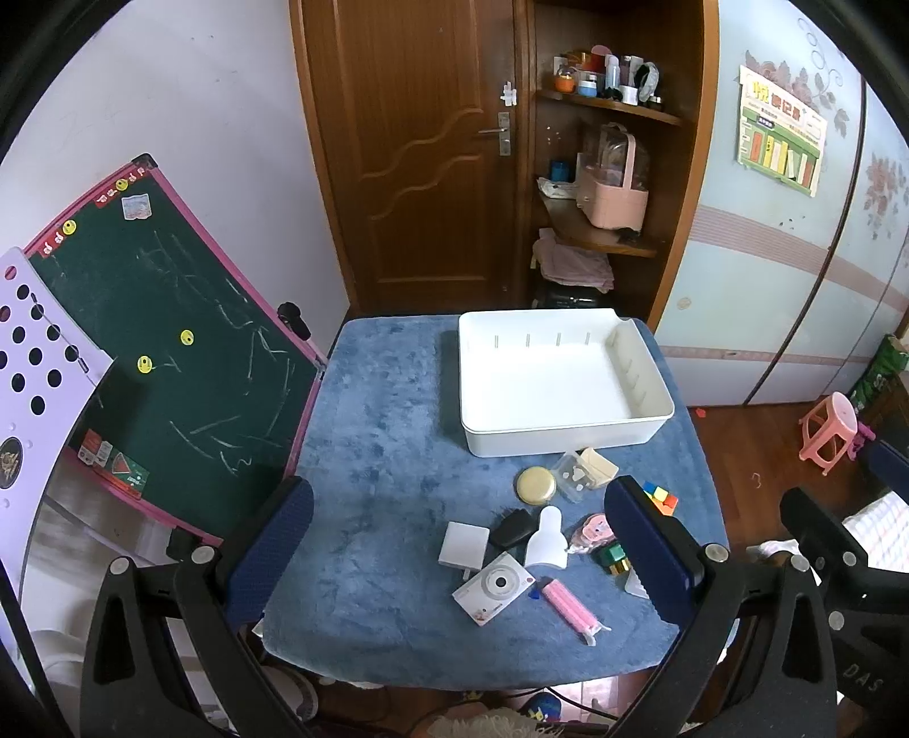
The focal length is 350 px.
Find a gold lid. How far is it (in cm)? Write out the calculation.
Location: (536, 484)
Opposite edges: (514, 486), (557, 486)
Size in pixels = 557 − 514 = 43 px
Actual size ≈ 5.7 cm
Distance from the camera = focal length × actual size ÷ size in pixels = 350 × 5.7 ÷ 43 = 46.4 cm
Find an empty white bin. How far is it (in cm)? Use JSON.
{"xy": [558, 384], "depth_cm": 57.7}
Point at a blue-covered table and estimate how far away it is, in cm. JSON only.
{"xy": [387, 430], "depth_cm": 53.6}
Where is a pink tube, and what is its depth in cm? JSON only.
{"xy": [567, 607], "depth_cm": 33.0}
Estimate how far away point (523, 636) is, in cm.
32.6
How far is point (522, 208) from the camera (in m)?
1.300
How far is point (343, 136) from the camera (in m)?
1.103
